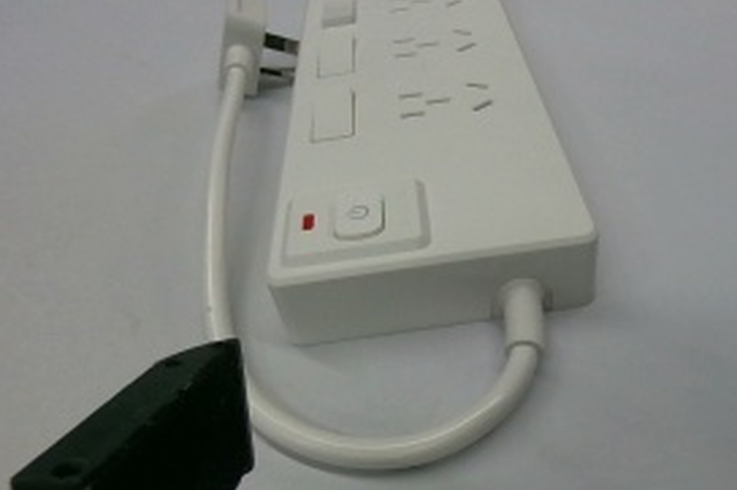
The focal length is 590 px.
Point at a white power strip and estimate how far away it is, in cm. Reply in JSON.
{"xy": [429, 207], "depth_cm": 16.1}
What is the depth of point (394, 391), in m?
0.151
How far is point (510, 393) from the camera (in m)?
0.137
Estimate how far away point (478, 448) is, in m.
0.137
